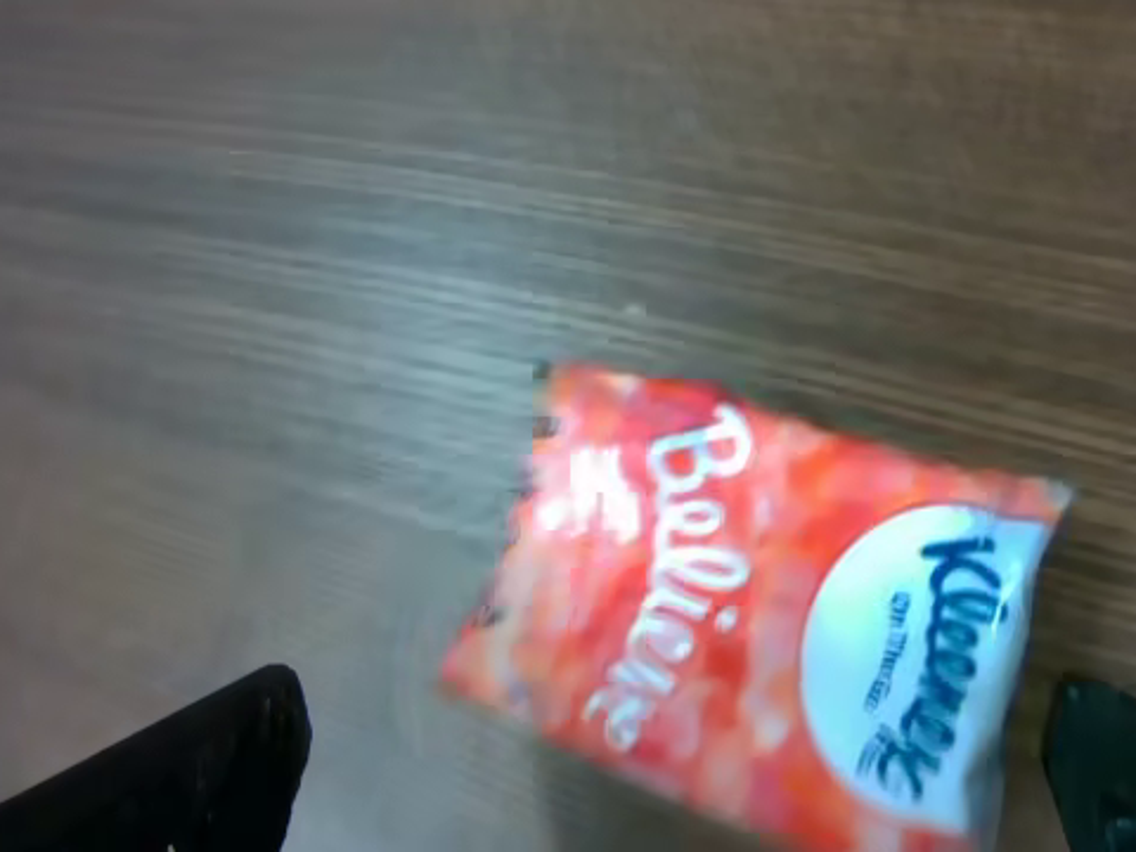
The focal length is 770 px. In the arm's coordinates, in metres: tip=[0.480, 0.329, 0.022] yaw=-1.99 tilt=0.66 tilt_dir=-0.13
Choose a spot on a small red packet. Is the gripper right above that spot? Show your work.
Small red packet: pixel (749, 625)
Spot straight below the gripper: (675, 705)
Gap right in the image ≈ 0.010 m
Gap up in the image ≈ 0.010 m
Image right, in the arm's axes = (cos(yaw), sin(yaw)) = (cos(-1.99), sin(-1.99)) = (-0.407, -0.913)
Image up, in the arm's axes = (-sin(yaw), cos(yaw)) = (0.913, -0.407)
Move = gap right × image right + gap up × image up = 0.010 × (-0.407, -0.913) + 0.010 × (0.913, -0.407) = (0.005, -0.013) m
New position = tip + move = (0.480, 0.329) + (0.005, -0.013) = (0.485, 0.316) m
Distance to move = √(0.005² + (-0.013)²) = 0.014 m
Lined up (within 0.02 m)? 0.014 < 0.02, so yes
